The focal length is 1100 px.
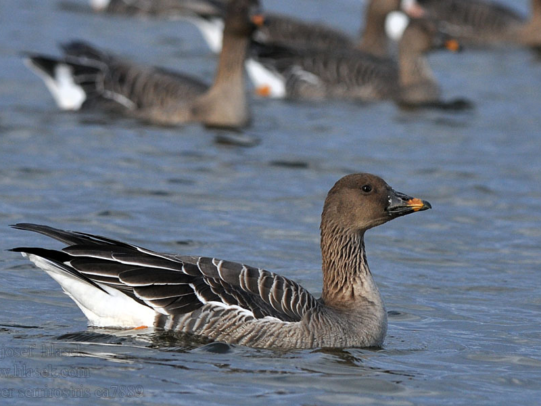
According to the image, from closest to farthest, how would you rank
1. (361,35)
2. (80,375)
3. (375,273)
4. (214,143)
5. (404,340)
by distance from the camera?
(80,375)
(404,340)
(375,273)
(214,143)
(361,35)

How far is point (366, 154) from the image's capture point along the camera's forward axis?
15595 millimetres

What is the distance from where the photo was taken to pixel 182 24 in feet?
87.0

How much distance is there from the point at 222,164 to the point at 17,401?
26.3 feet

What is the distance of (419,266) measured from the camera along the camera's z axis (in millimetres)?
10713

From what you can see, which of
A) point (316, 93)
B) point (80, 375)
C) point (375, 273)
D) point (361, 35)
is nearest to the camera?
point (80, 375)

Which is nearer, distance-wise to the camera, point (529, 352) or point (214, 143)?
point (529, 352)

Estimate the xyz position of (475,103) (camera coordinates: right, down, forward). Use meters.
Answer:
(3.63, -1.77, 19.55)

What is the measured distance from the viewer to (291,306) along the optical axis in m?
7.83

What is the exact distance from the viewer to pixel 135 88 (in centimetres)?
1665

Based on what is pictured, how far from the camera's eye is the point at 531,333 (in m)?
8.71

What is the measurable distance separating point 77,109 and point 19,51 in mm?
5173

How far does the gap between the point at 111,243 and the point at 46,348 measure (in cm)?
87

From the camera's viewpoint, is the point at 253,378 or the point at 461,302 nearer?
the point at 253,378

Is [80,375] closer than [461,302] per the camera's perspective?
Yes

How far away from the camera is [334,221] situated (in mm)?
8391

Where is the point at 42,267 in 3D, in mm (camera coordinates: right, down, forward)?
(-1594, 453, 7717)

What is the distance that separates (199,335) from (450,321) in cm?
230

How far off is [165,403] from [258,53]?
1412 cm

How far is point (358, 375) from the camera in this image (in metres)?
7.43

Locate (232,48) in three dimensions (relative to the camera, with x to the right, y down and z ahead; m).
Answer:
(-0.57, -2.33, 16.62)

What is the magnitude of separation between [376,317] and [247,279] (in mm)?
1001

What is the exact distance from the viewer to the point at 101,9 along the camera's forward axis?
2610cm
